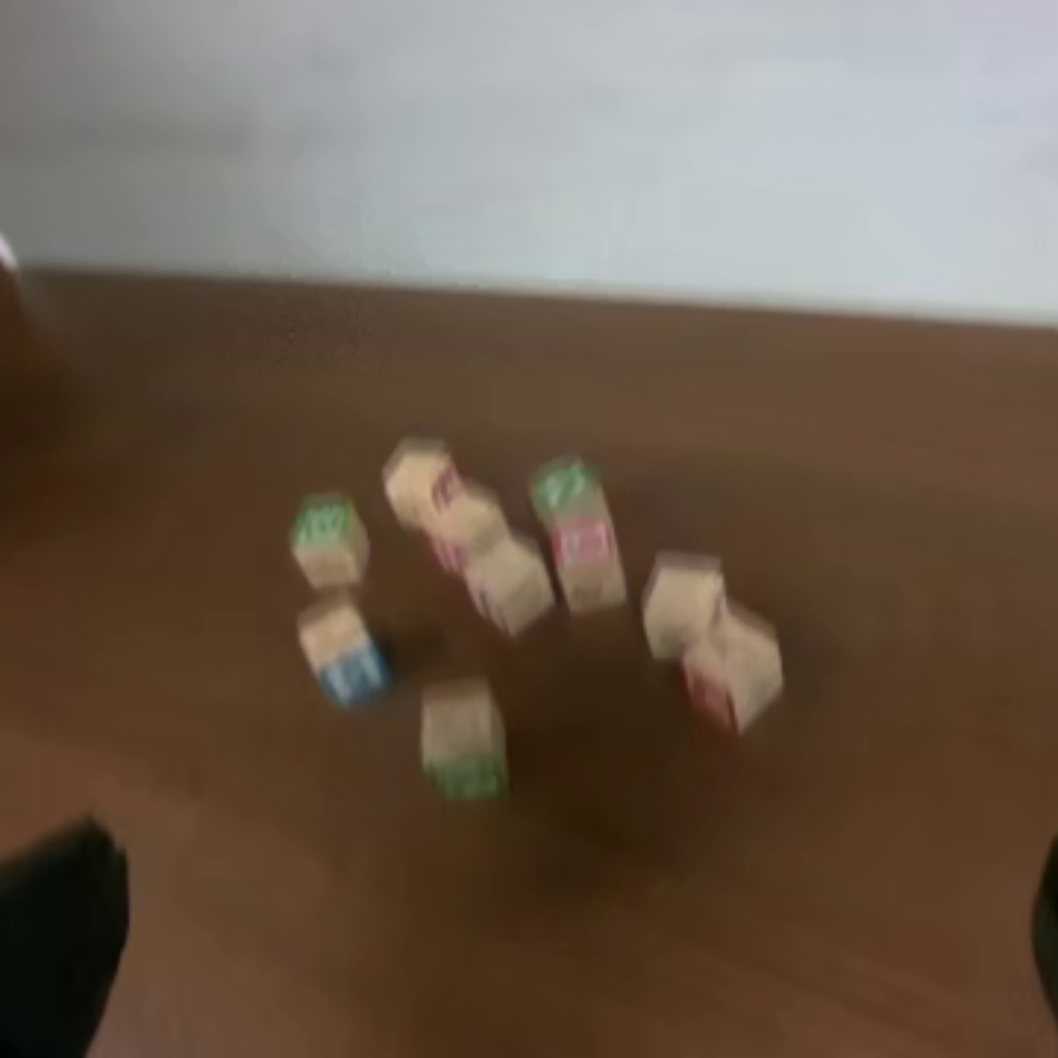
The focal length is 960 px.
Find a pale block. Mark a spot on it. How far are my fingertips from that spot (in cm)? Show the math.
Where the fingertips would meet: at (574, 876), depth: about 9.5 cm
Pale block: at (686, 589), depth: about 43.4 cm
Forward = object depth - fingertip depth = 43.4 - 9.5 = 33.9 cm
Right of the fingertips: about 5.0 cm
Down from the fingertips: about -0.6 cm
Distance = sqrt(forward^2 + right^2 + down^2) = sqrt(33.9^2 + 5.0^2 + (-0.6)^2) = 34.3 cm
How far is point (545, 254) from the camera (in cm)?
69.0
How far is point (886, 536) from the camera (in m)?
0.471
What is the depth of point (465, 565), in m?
0.495
